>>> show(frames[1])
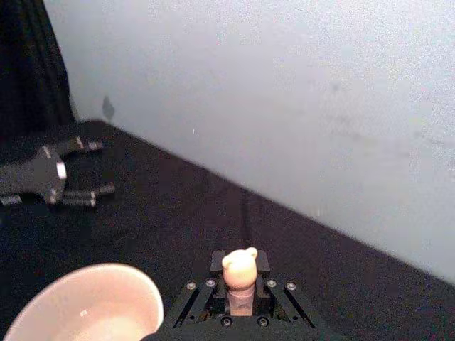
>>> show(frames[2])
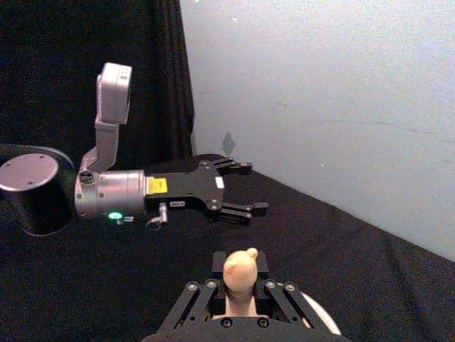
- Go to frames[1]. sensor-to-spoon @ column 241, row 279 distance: 13.6 cm.
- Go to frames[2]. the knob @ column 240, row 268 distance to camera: 13.3 cm.
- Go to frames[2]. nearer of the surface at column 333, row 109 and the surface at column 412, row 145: The surface at column 412, row 145.
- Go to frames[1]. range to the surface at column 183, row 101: 56.7 cm.
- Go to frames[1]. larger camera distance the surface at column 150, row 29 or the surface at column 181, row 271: The surface at column 150, row 29.
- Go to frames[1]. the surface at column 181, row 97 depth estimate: 56.7 cm.
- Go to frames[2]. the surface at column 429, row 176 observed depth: 40.7 cm.
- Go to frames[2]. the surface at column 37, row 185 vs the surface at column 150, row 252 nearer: The surface at column 37, row 185.
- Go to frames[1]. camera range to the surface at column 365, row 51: 32.8 cm.
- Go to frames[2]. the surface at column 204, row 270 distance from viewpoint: 40.1 cm.
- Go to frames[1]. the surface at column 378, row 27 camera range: 31.1 cm.
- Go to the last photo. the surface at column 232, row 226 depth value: 50.5 cm.
